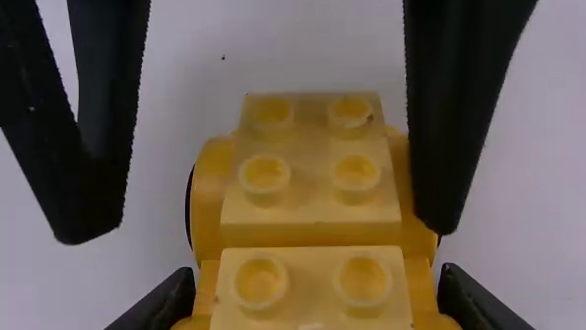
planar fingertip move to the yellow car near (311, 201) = left: 0.1 inches, then up: 1.3 inches
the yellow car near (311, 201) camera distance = 2.8 inches
